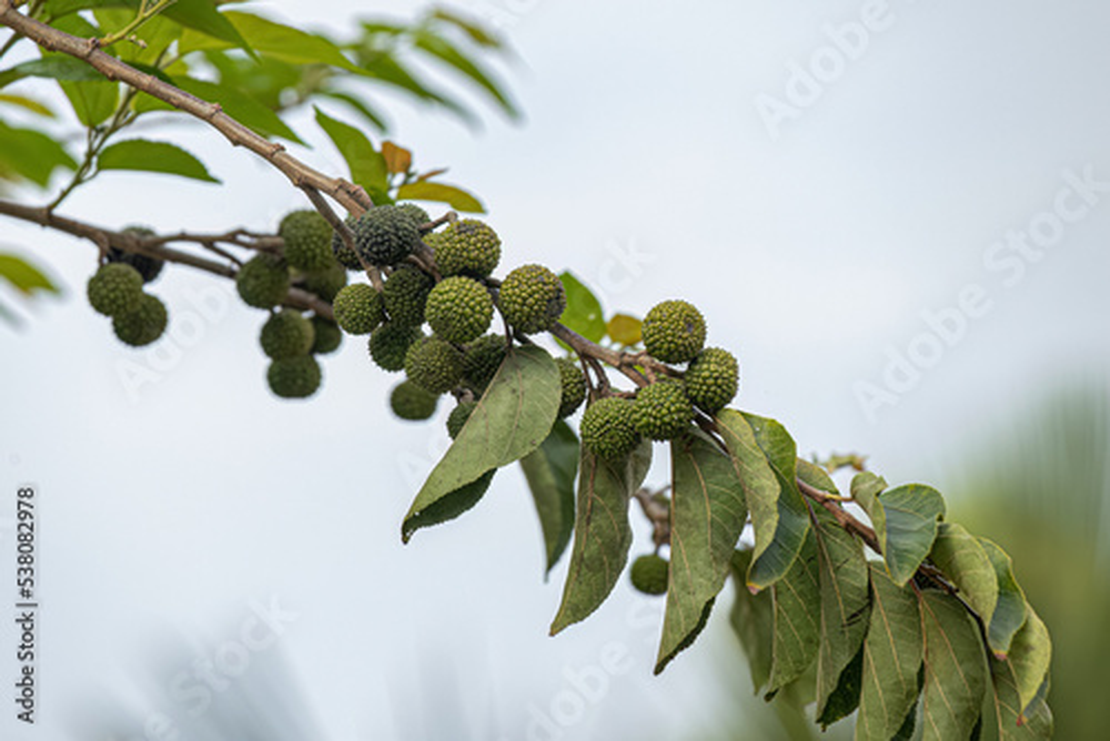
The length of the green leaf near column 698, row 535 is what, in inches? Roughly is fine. 3
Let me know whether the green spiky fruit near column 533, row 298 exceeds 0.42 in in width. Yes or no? yes
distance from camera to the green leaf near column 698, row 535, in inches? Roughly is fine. 22
